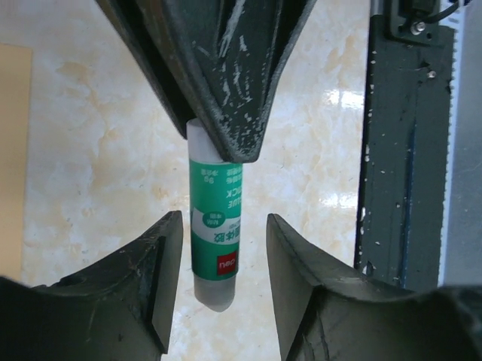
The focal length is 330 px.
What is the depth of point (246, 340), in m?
0.305
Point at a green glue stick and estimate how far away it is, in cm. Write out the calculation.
Location: (215, 174)
Opposite edges: (190, 216), (240, 214)
Apparent size = √((240 - 190)² + (216 - 214)²) = 50 px
True size ≈ 1.7 cm
Depth = focal length · true size / apparent size = 330 · 1.7 / 50 = 11.2 cm
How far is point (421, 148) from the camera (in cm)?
36.3
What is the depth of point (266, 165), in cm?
30.4
